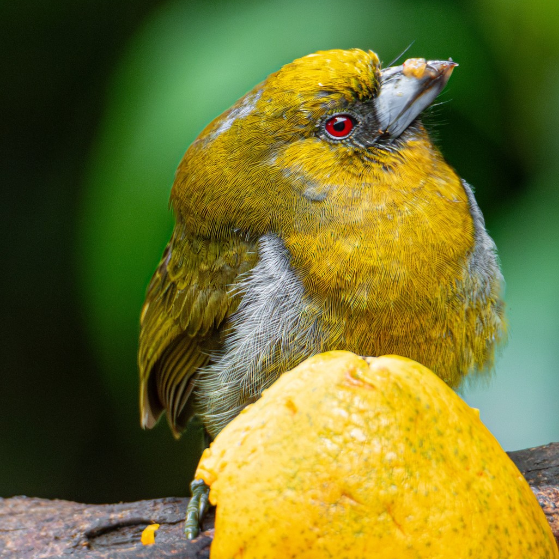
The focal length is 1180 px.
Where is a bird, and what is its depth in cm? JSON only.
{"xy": [315, 242], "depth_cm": 27.6}
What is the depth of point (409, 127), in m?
0.291
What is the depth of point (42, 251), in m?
0.371
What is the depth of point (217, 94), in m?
0.330
